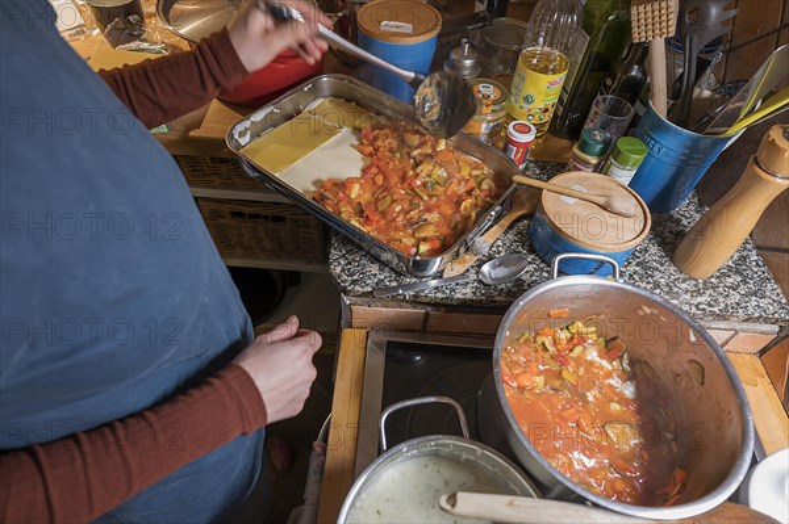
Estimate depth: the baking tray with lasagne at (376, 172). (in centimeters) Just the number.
82.7
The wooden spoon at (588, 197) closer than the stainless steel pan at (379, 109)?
yes
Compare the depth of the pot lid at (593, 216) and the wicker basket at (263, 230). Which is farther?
wicker basket
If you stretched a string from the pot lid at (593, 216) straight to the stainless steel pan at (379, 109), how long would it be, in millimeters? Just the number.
353
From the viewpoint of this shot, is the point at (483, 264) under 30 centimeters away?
no
